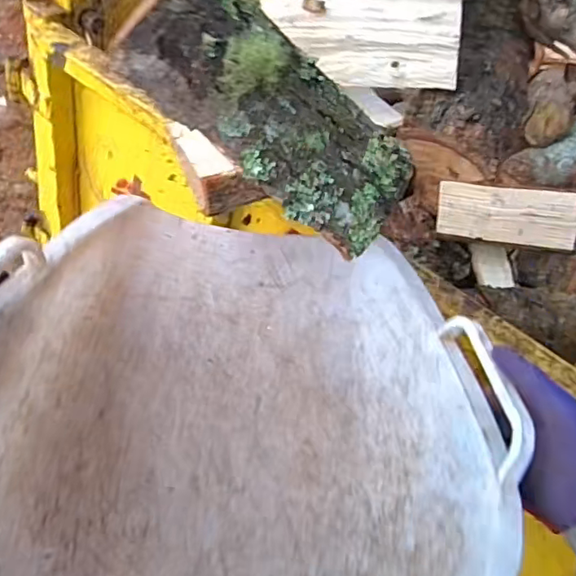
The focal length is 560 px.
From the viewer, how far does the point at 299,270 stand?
0.612 m

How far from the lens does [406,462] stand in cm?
49.5

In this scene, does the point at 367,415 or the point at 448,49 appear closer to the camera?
the point at 448,49

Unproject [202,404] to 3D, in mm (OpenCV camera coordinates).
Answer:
(-75, 104, 532)

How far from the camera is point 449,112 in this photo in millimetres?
523

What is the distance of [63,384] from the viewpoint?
0.499 meters

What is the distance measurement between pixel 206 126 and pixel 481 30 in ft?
1.201

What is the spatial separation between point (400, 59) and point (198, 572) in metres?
0.467

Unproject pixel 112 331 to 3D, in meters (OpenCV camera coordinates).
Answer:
(-0.162, 0.038, 0.546)

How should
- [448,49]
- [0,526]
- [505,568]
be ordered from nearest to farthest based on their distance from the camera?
[505,568] < [0,526] < [448,49]

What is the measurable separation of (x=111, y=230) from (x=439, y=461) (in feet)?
1.199

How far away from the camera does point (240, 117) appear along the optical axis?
0.364m

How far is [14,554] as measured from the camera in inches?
16.58

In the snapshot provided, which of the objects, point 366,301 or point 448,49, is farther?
point 366,301

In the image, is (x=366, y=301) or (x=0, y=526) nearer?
(x=0, y=526)

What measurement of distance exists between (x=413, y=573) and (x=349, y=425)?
0.444 feet

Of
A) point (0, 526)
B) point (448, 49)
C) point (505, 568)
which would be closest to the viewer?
point (505, 568)

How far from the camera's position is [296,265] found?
61.4cm

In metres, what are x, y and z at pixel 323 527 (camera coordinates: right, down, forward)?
(0.033, 0.198, 0.486)

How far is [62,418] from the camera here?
1.607 feet

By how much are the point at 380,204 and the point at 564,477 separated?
23.6 centimetres

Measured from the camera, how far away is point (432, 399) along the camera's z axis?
1.604ft

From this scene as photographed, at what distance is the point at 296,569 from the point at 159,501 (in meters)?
0.123
